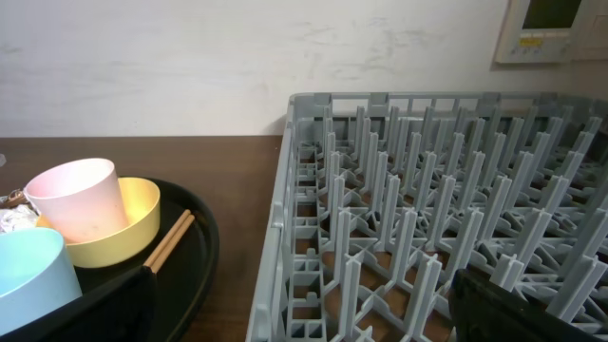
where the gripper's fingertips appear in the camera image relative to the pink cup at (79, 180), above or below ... below
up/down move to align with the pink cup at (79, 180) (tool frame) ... down by 80 millimetres
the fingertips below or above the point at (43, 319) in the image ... above
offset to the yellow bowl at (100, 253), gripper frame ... left by 201 millimetres; down by 131 millimetres; forward by 169 millimetres
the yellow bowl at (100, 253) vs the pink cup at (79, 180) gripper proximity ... the yellow bowl
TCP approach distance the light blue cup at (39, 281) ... 84 millimetres
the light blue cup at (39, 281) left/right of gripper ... left
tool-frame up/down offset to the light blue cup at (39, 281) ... down by 84 millimetres
